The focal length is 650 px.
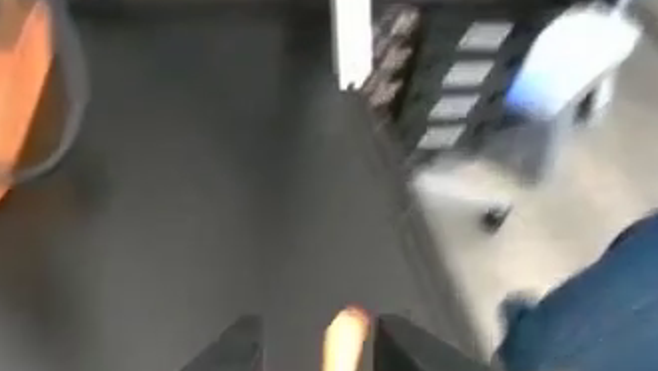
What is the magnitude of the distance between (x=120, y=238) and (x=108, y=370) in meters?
0.092

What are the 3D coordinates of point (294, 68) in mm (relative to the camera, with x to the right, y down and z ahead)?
(-31, -97, 546)

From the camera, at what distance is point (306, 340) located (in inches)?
14.21

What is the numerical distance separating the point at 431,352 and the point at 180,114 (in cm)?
42.0

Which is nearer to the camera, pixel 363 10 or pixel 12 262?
pixel 12 262

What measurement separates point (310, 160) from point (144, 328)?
0.177 meters

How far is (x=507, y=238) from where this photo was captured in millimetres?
1658

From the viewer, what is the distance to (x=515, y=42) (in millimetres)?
693

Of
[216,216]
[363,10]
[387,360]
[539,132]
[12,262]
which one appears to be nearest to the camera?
[387,360]

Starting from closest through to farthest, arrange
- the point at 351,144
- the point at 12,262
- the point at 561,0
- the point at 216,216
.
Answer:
1. the point at 12,262
2. the point at 216,216
3. the point at 351,144
4. the point at 561,0

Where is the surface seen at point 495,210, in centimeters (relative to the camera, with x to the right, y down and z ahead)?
(40.9, 6.5, 166.9)

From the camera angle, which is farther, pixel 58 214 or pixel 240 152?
pixel 240 152

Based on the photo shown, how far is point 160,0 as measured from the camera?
57.8 centimetres

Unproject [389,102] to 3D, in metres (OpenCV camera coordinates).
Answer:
(0.063, -0.089, 0.720)

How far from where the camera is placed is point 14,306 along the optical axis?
34.3 cm

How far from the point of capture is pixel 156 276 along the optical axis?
14.75 inches

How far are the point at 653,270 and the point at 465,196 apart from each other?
107.0 centimetres

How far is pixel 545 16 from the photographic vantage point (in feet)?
2.255

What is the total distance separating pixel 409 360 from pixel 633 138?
215.6 centimetres

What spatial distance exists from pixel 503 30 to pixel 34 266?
0.508m

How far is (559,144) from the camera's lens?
3.425 ft

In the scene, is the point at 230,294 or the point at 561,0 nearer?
the point at 230,294

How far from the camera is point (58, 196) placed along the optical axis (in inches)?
15.95
